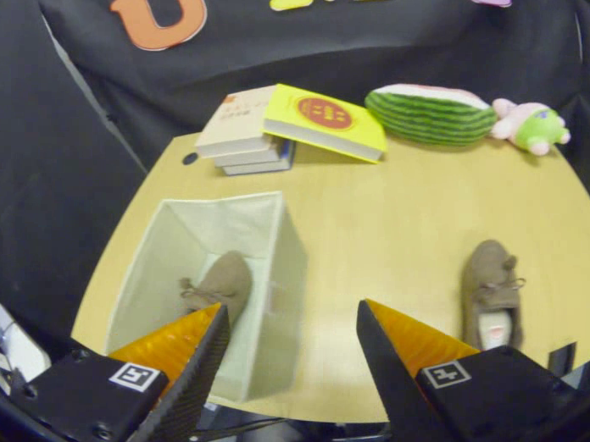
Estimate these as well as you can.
Of the point at (x=414, y=33) and the point at (x=160, y=372), the one farther from the camera is the point at (x=414, y=33).
Of the point at (x=65, y=198) and the point at (x=275, y=387), the one farther from the camera is the point at (x=65, y=198).
Of the point at (x=150, y=17) and the point at (x=468, y=106), the one farther from the camera is the point at (x=150, y=17).
The z-distance from the camera to the point at (x=421, y=103) is 19.0 inches.
Straight-line distance, the point at (x=414, y=33) to the point at (x=421, y=103): 14.3 inches.
